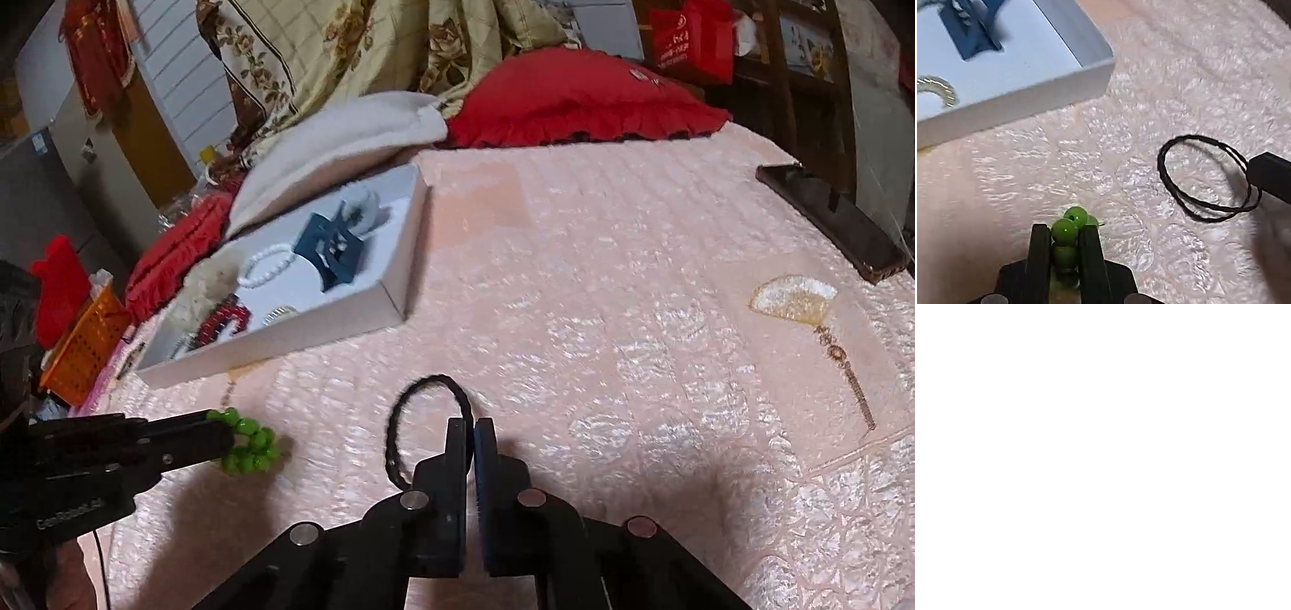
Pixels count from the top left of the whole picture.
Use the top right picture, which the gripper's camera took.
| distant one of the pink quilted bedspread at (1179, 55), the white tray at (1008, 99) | the pink quilted bedspread |
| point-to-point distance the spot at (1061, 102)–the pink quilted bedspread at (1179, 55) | 0.12 m |
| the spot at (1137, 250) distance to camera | 0.18 m |
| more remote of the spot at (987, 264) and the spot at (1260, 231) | the spot at (1260, 231) |
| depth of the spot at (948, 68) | 0.21 m |
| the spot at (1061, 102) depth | 0.21 m |
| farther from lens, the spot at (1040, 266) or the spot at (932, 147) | the spot at (932, 147) |
